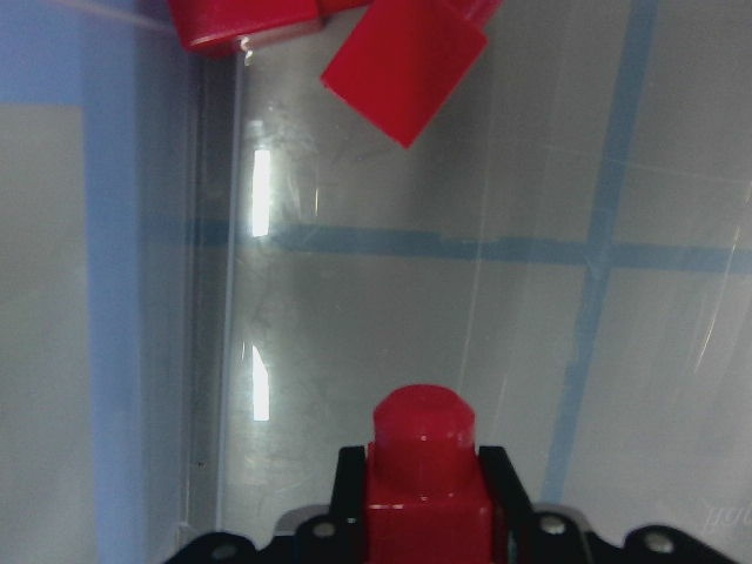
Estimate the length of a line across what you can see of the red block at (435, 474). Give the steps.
Real size ≈ 2.9 cm
Edges: (367, 474), (481, 474)
Size in pixels = 481 - 367 = 114 px
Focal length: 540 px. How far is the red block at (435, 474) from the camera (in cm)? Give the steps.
Distance from the camera = focal length * real size / size in pixels = 540 * 2.9 / 114 = 13.7 cm
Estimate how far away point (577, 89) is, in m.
0.19
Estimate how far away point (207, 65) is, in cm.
17.8
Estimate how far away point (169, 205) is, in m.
0.17
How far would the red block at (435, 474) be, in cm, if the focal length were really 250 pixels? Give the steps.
Distance from the camera = focal length * real size / size in pixels = 250 * 2.9 / 114 = 6.4 cm
